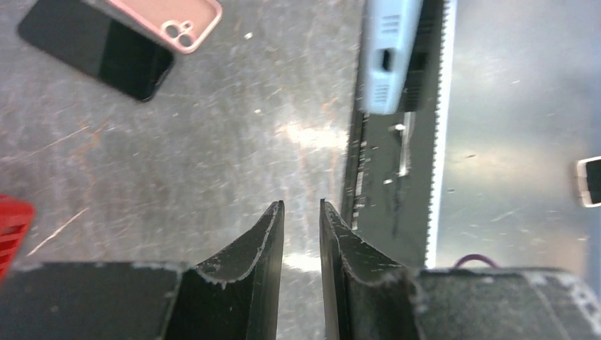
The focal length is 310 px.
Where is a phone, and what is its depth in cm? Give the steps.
Location: (65, 27)
Opposite edges: (82, 70), (110, 17)
Span in pixels = √((110 - 82)² + (70 - 17)²) = 60 px
Actual span ≈ 6.9 cm
Distance = focal length · actual span / span in pixels = 310 · 6.9 / 60 = 35.6 cm
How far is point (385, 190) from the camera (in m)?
0.42
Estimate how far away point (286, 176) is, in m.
0.39
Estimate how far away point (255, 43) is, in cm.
39.1
